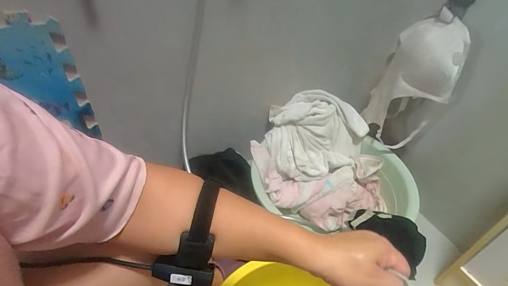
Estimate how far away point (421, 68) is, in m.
0.735
